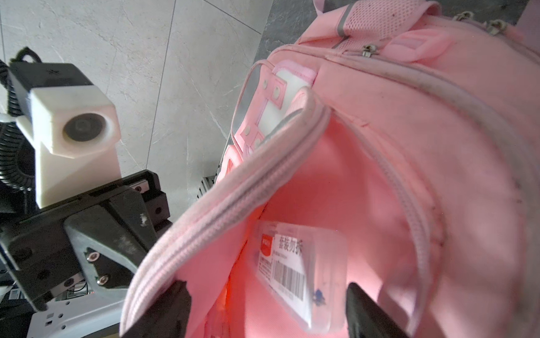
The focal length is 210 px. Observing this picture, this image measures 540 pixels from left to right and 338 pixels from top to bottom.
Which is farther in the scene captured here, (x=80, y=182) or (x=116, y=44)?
(x=116, y=44)

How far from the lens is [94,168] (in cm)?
15.1

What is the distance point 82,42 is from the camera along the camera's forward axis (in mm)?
414

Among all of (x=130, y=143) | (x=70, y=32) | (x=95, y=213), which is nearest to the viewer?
(x=95, y=213)

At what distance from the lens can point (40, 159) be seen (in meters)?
0.120

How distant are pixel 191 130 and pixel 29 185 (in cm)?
45.7

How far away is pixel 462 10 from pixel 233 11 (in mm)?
462

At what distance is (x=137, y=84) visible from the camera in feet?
1.621

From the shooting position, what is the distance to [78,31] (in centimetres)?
40.4

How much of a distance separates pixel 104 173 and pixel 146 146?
0.470 meters

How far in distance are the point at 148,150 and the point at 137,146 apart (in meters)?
0.027

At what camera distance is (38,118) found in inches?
4.16

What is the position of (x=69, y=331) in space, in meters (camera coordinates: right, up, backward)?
(-0.297, -0.226, -0.301)

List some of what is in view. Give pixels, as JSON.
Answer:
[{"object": "clear plastic box", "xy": [299, 276]}, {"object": "bag", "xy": [432, 147]}]

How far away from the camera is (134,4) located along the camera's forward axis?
1.388 feet

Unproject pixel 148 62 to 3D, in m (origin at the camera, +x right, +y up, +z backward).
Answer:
(-0.282, 0.231, -0.482)

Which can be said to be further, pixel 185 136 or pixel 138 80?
pixel 185 136

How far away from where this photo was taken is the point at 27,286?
0.128 meters
